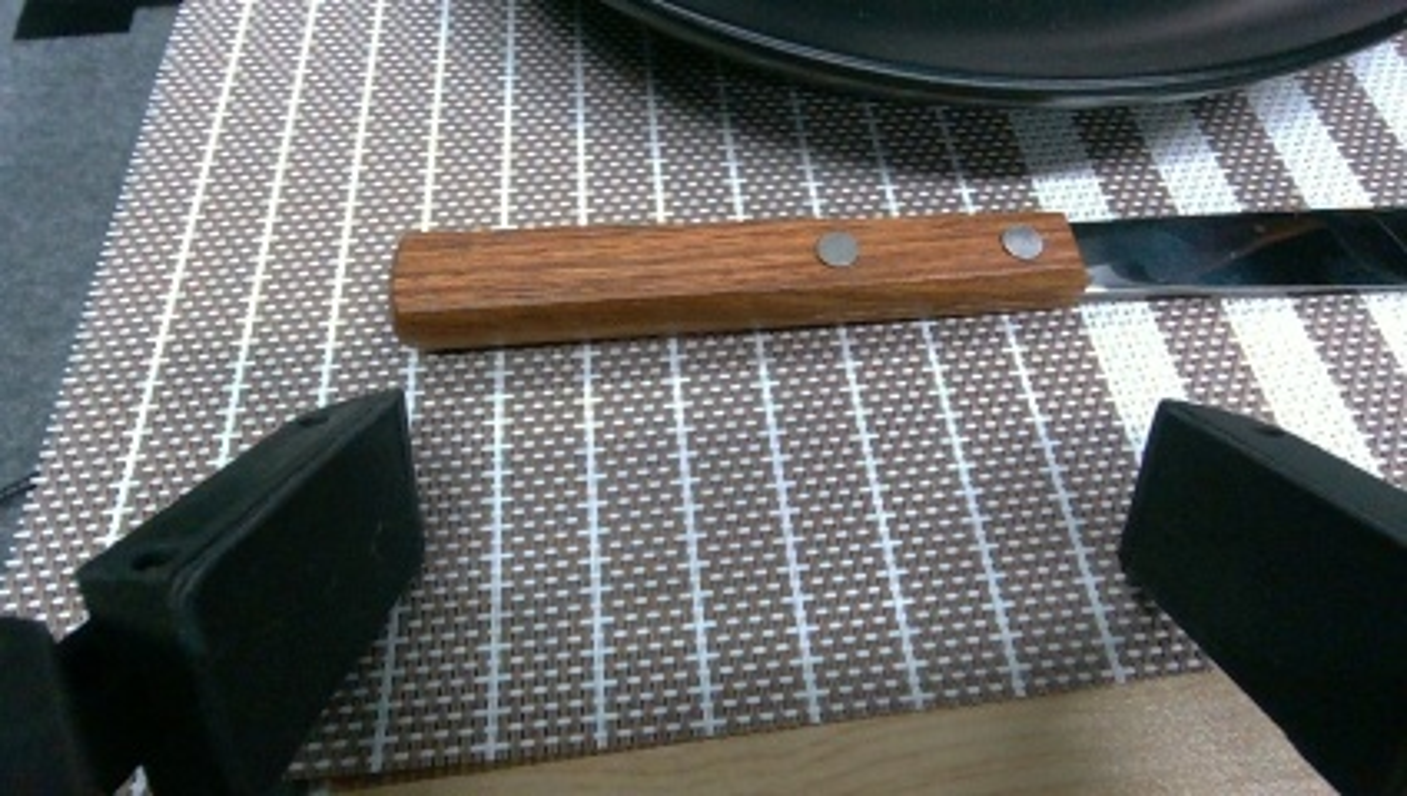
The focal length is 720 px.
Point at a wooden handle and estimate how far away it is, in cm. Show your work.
Pixel: (582, 283)
Edges: (392, 292), (1082, 266)
Size in the image = √((1082 − 392)² + (292 − 266)²) = 690 px
Real size ≈ 9.7 cm
Distance = focal length × real size ÷ size in the image = 720 × 9.7 ÷ 690 = 10.1 cm
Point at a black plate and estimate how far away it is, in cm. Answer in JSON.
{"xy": [980, 51], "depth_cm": 10.7}
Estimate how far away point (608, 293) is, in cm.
9.8
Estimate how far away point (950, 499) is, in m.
0.098
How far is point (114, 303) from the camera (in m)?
0.110
